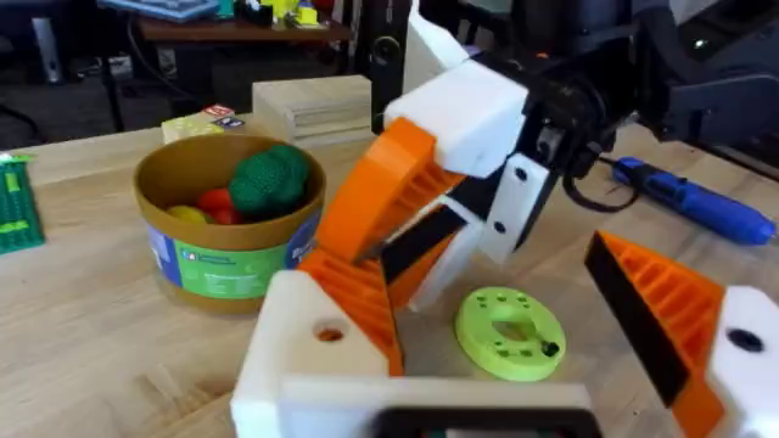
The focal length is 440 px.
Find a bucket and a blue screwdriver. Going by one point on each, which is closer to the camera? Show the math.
Bucket: pixel (220, 260), depth ~ 31.4 cm
Blue screwdriver: pixel (721, 213), depth ~ 57.6 cm
Comparison: 31.4 < 57.6
Closer to the camera: bucket
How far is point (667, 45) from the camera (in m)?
0.23
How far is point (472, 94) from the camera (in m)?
0.19
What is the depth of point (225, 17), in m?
1.59
